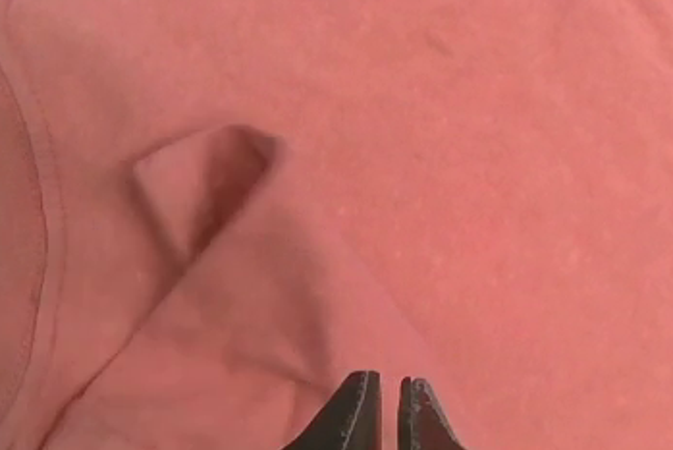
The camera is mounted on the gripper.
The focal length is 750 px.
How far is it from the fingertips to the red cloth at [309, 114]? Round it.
6 inches.

